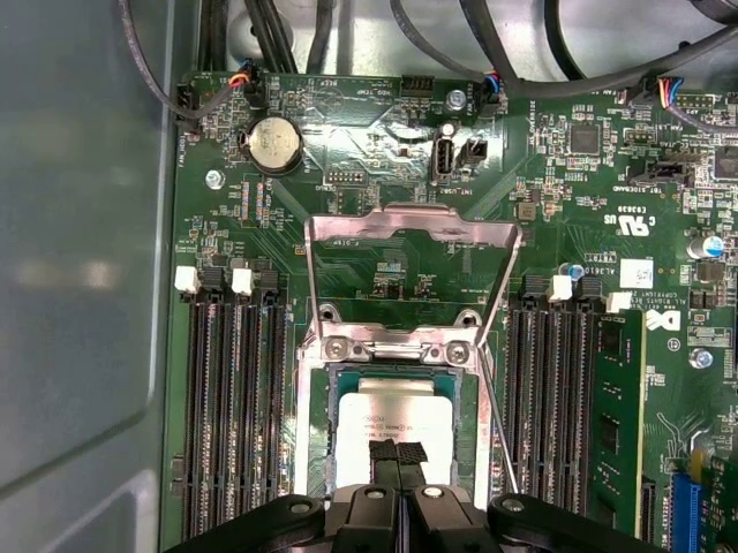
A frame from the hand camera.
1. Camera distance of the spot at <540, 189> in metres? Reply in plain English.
The depth is 0.180 m.
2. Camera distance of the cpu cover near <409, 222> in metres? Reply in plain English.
The depth is 0.125 m.
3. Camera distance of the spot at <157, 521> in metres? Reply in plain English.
The depth is 0.179 m.
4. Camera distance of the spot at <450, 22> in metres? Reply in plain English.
The depth is 0.196 m.
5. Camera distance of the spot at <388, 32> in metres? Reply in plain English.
The depth is 0.196 m.
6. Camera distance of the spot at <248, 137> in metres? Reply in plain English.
The depth is 0.176 m.
